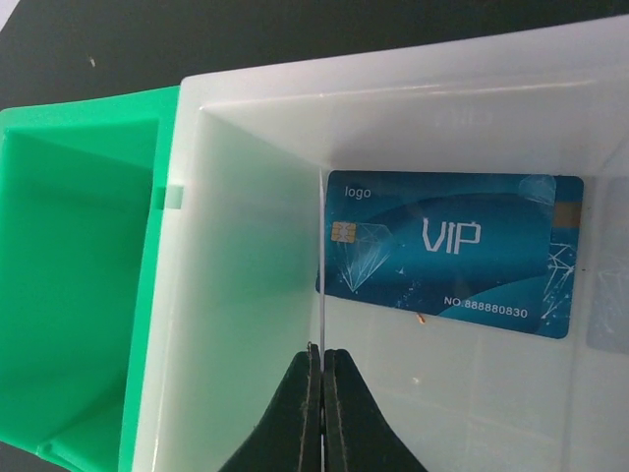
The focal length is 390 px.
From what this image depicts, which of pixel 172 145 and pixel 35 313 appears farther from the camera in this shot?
pixel 35 313

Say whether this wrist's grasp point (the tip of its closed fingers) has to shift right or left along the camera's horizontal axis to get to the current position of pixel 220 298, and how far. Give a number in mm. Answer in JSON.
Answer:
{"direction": "left", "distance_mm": 31}

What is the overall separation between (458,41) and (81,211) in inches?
7.69

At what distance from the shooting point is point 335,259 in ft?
0.54

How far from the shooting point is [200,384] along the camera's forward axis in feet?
0.39

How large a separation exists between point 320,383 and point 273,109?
2.74 inches

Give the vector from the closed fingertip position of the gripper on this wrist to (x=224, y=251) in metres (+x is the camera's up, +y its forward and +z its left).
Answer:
(0.029, 0.026, 0.030)

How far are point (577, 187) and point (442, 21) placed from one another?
3.39 inches

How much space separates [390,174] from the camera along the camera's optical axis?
6.12 inches

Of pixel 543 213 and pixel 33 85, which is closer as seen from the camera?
pixel 543 213

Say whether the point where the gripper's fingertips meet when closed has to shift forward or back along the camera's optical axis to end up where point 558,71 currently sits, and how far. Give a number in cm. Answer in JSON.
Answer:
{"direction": "back", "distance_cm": 2.5}

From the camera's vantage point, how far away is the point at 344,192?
164 mm

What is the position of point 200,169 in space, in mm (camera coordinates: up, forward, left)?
(19, 110, 31)

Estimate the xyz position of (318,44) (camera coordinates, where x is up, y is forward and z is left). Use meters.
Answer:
(0.093, 0.186, -0.004)

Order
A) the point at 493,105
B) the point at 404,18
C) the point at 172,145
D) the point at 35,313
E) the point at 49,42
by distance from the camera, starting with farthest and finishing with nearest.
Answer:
the point at 49,42
the point at 35,313
the point at 404,18
the point at 172,145
the point at 493,105

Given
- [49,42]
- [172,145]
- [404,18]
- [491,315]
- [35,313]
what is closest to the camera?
[172,145]

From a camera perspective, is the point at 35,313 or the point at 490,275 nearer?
the point at 490,275

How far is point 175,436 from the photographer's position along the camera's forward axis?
0.11m

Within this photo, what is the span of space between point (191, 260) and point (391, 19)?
5.41 inches

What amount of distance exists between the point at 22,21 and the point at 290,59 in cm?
32.1

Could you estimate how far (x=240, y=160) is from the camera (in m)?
0.12

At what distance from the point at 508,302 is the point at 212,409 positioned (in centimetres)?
10.6

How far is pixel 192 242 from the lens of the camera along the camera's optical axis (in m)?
0.11

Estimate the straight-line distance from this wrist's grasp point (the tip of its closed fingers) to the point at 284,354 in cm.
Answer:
6.3

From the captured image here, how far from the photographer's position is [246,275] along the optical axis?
13.1 cm

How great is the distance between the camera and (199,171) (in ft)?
0.36

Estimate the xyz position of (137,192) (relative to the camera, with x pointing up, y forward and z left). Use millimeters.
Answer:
(26, 225, 102)
